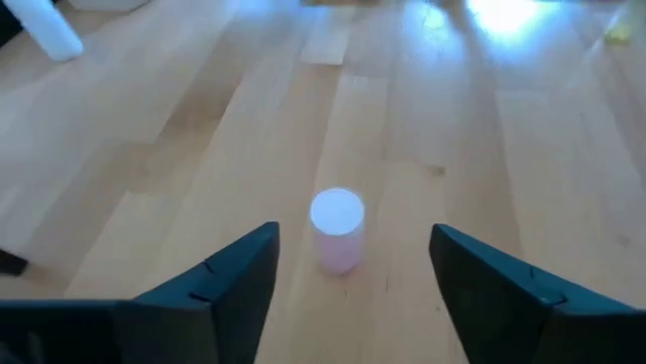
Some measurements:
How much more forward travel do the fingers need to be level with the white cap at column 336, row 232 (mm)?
41 mm.
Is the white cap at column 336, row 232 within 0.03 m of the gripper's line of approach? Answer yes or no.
Yes.
